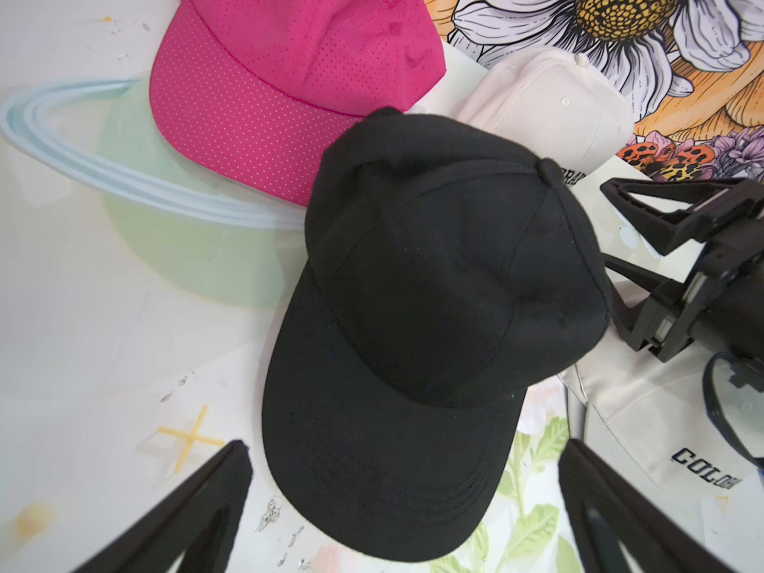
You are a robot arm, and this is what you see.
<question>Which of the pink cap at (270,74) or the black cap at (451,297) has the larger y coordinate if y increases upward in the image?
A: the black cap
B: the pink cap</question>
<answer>B: the pink cap</answer>
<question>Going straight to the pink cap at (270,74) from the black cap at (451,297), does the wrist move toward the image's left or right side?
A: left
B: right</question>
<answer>A: left</answer>
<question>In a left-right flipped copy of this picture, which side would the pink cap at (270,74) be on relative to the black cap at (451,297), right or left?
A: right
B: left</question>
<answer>A: right</answer>
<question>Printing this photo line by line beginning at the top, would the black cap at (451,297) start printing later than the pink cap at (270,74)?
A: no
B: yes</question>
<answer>B: yes</answer>
